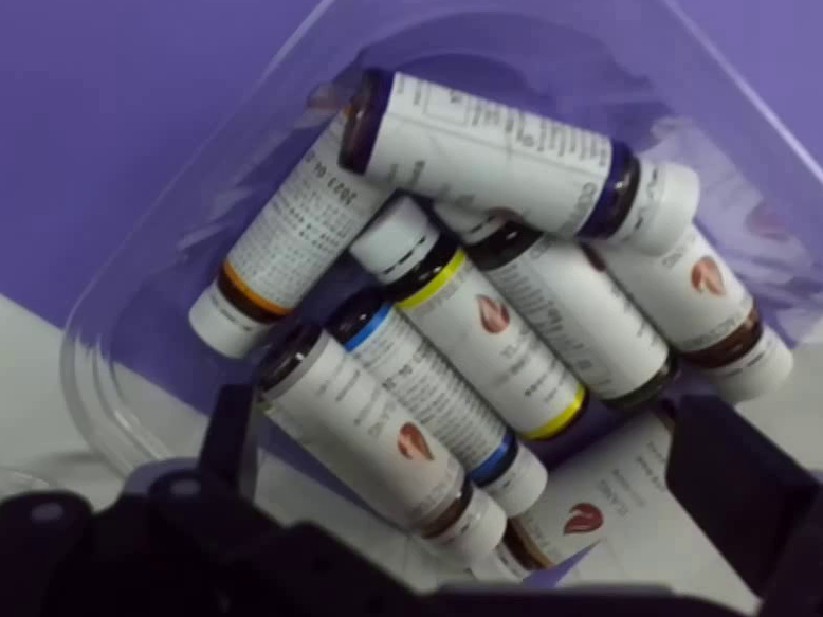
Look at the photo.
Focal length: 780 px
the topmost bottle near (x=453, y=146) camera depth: 16 centimeters
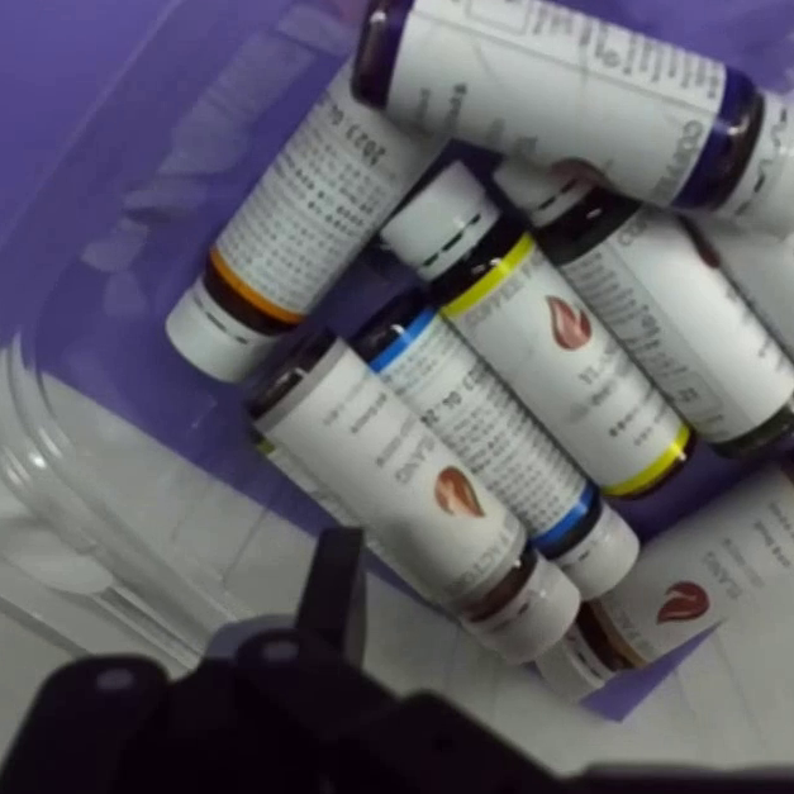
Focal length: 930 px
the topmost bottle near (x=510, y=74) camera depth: 14 centimeters
